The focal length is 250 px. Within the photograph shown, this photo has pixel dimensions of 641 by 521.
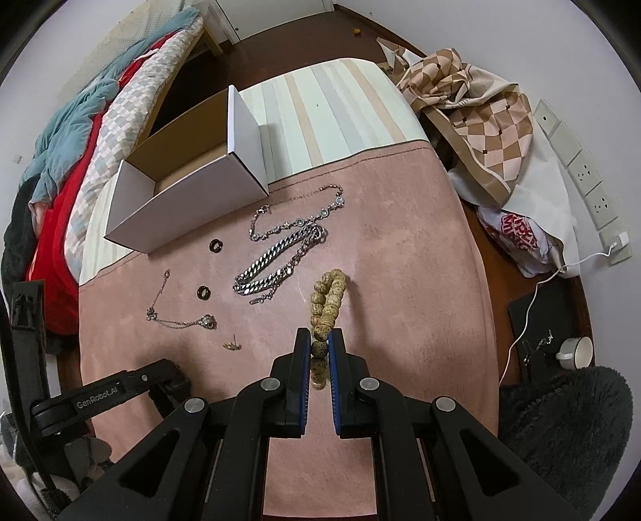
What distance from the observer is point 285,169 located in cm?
22.8

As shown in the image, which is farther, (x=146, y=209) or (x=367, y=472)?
(x=146, y=209)

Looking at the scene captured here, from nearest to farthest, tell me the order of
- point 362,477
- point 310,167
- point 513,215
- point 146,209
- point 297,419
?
point 297,419
point 362,477
point 146,209
point 310,167
point 513,215

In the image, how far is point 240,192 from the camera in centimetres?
20.5

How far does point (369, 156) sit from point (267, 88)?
20.8 centimetres

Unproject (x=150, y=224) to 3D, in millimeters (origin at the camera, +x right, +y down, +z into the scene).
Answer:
(-166, -47, 200)

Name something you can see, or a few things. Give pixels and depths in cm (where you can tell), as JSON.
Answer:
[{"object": "pendant chain", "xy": [208, 322]}, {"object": "open white cardboard box", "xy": [193, 199], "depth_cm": 19.2}, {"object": "cup", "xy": [577, 352]}, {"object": "small gold earring", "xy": [230, 344], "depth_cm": 19.7}, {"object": "checked cloth", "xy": [472, 120], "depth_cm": 45.2}, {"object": "striped cloth", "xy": [329, 107], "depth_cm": 23.7}]

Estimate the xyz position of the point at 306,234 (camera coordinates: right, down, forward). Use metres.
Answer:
(-0.010, -0.031, 0.204)

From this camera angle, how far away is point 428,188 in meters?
0.189

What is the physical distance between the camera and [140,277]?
24.8 centimetres

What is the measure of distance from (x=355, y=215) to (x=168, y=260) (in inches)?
8.07

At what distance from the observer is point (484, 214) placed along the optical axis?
502 mm

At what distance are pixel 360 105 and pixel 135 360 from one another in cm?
39.4

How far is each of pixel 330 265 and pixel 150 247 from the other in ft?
0.696

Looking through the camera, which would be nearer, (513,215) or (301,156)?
(301,156)

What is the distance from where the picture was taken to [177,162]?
0.265 metres

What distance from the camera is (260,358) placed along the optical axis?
18.8cm

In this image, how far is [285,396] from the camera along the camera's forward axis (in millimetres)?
72
